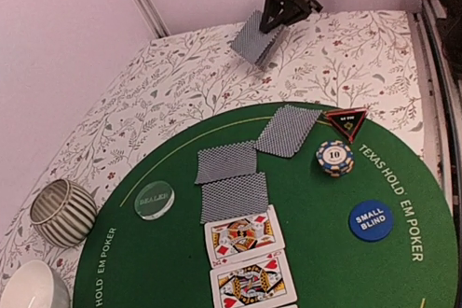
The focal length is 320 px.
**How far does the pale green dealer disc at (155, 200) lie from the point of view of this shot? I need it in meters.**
about 0.437 m

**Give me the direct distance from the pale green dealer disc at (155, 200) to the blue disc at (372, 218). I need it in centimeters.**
about 28.0 cm

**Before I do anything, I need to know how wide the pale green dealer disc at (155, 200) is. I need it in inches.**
about 2.3 in

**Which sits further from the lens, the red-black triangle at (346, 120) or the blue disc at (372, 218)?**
the red-black triangle

